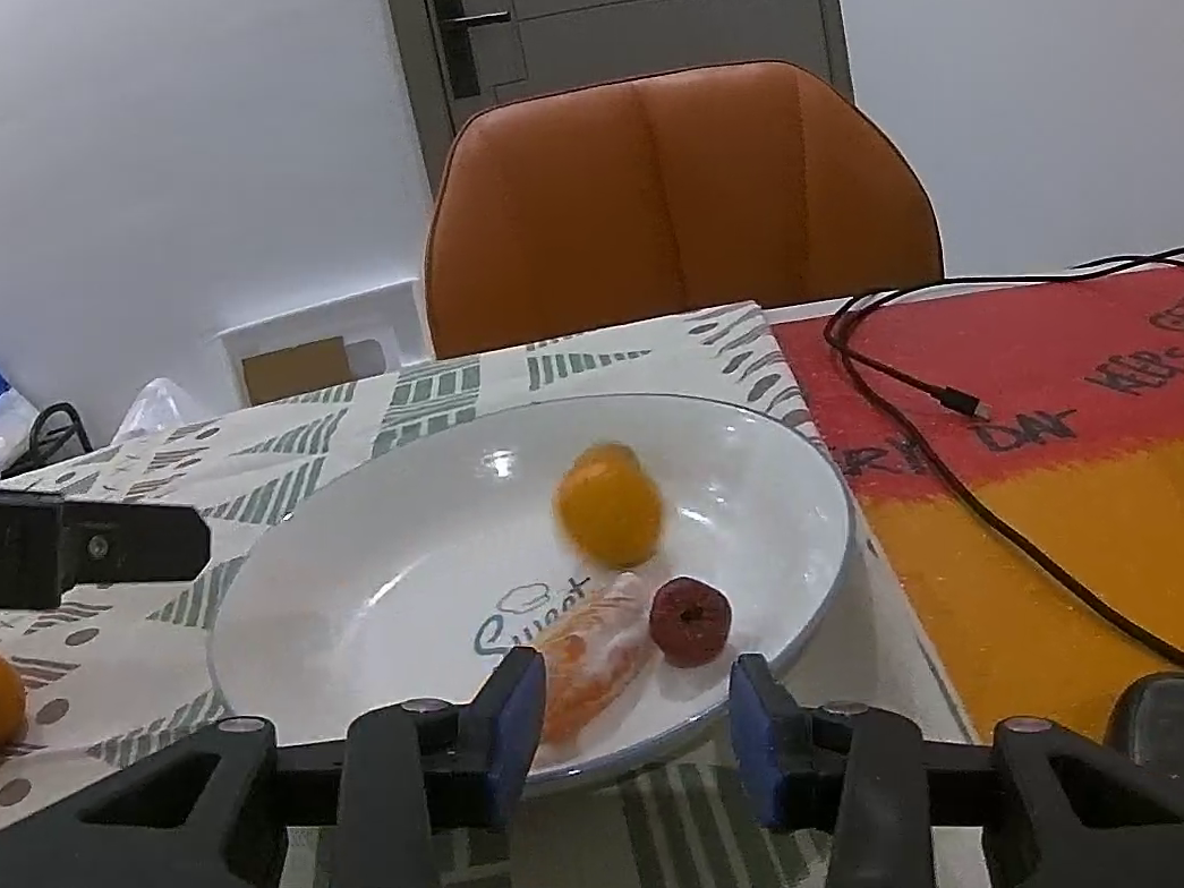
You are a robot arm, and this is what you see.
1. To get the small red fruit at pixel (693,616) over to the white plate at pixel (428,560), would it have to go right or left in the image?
left
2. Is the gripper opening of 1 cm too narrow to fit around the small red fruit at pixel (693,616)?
Yes.
